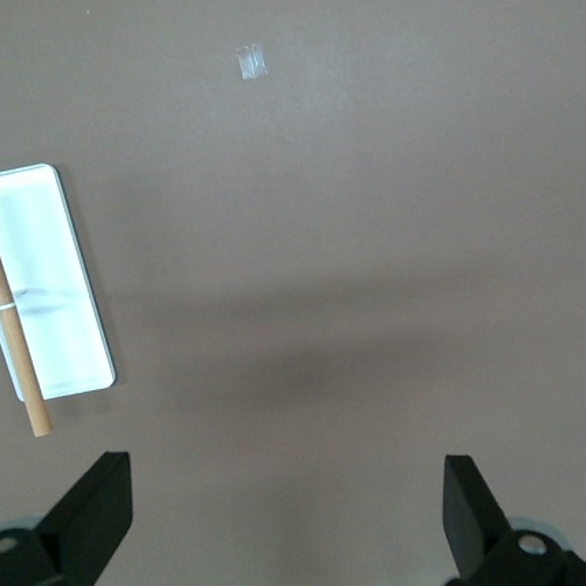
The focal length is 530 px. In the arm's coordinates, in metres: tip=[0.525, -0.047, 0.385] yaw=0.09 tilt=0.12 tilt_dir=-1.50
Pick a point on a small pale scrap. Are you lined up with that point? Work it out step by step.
Small pale scrap: pixel (251, 56)
Where the gripper would land: (313, 247)
Error right in the image ~ -0.056 m
Error up in the image ~ 0.189 m
Image right, in the arm's axes = (cos(yaw), sin(yaw)) = (cos(0.09), sin(0.09)) = (0.996, 0.090)
Image up, in the arm's axes = (-sin(yaw), cos(yaw)) = (-0.090, 0.996)
Move = error right * image right + error up * image up = -0.056 * (0.996, 0.090) + 0.189 * (-0.090, 0.996) = (-0.073, 0.183) m
Target = tip + move = (0.525, -0.047) + (-0.073, 0.183) = (0.452, 0.136) m
Length of the move = sqrt((-0.073)**2 + 0.183**2) = 0.197 m
Lined up (within 0.02 m)? 0.197 >= 0.02, so no
